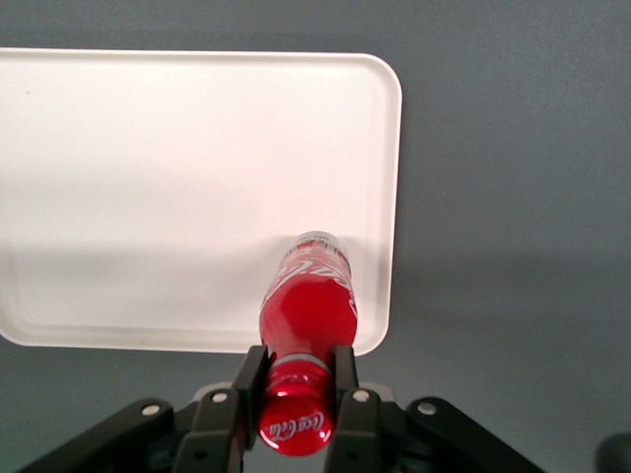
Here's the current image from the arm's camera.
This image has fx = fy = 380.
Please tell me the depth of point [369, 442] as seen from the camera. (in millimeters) 82 millimetres
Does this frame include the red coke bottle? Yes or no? yes
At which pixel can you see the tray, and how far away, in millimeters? [148, 167], 336 millimetres
